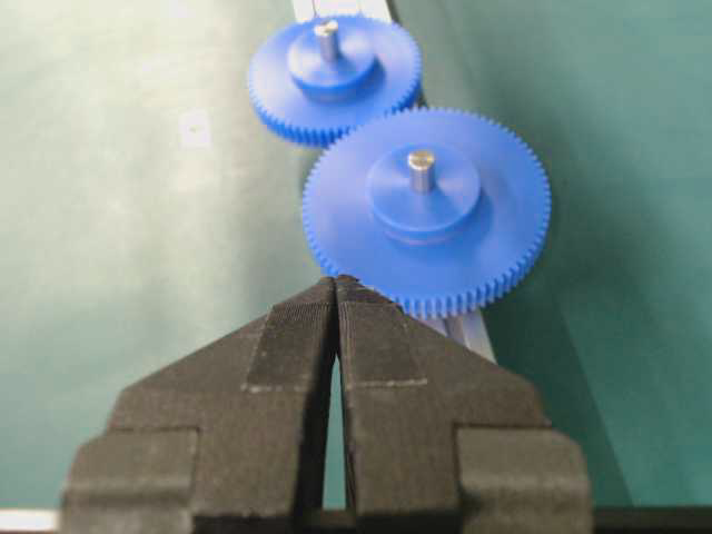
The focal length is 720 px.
> What is the depth value of the larger blue gear at (427, 211), in centimeters?
Depth: 33.4cm.
> I need to know if the small gear is closer than 50cm to the camera.
yes
